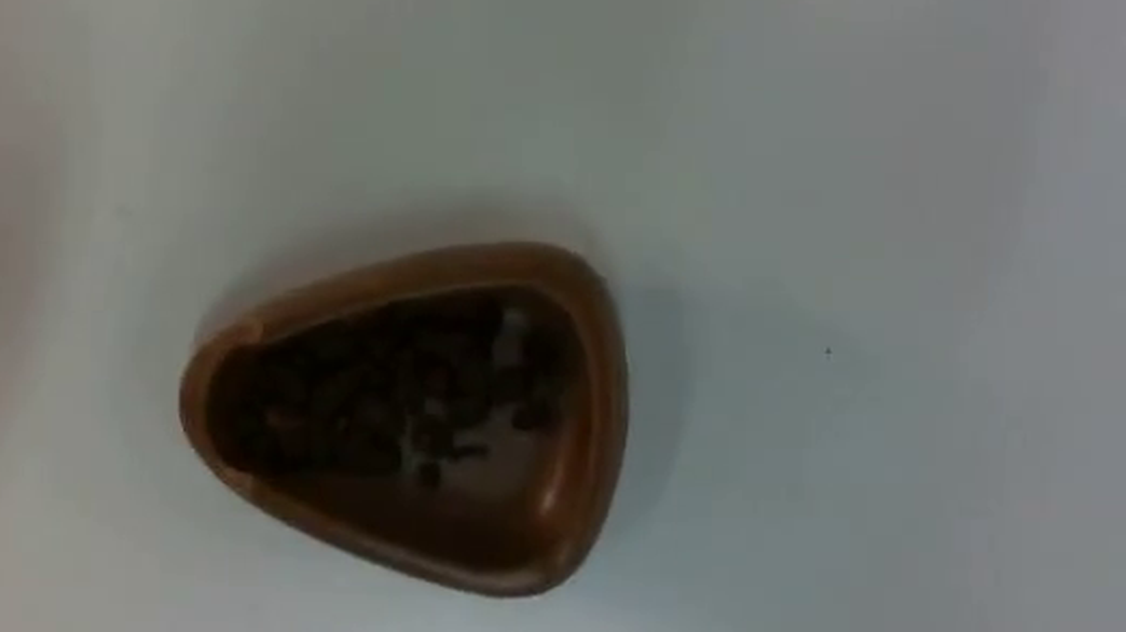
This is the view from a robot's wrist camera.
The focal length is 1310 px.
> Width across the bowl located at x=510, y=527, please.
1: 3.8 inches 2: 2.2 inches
1
